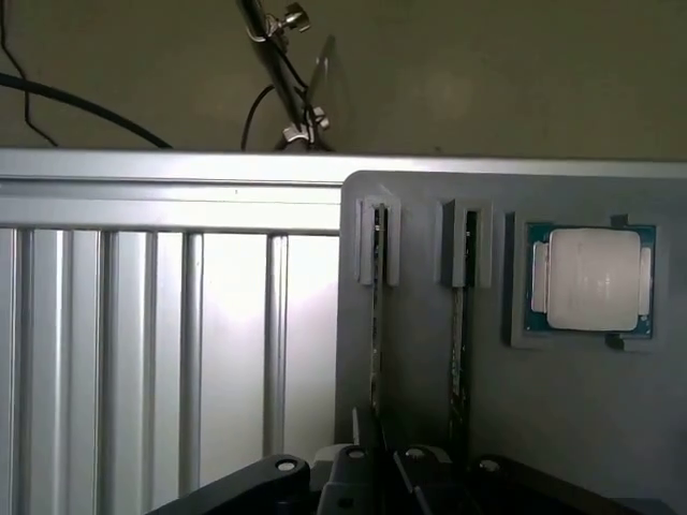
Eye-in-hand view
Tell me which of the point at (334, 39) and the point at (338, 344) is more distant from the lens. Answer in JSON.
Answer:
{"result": "point at (334, 39)"}
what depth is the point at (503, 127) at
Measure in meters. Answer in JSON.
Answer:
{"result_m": 1.054}
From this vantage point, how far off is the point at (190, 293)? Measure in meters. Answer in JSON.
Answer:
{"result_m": 0.200}
